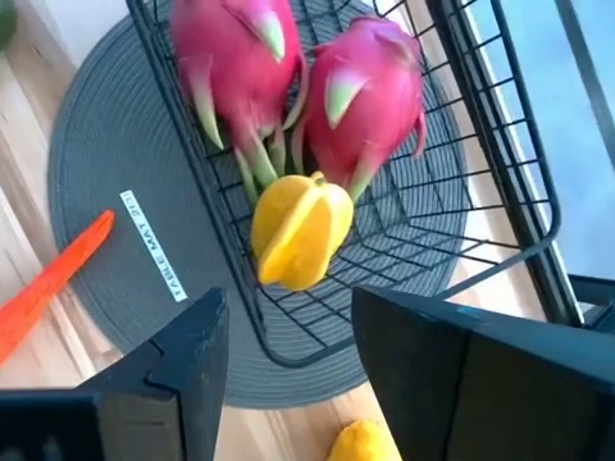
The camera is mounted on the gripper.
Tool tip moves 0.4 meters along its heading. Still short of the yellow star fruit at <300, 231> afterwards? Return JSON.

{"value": false}

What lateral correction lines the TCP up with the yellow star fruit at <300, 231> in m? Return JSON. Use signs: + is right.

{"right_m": 0.022}

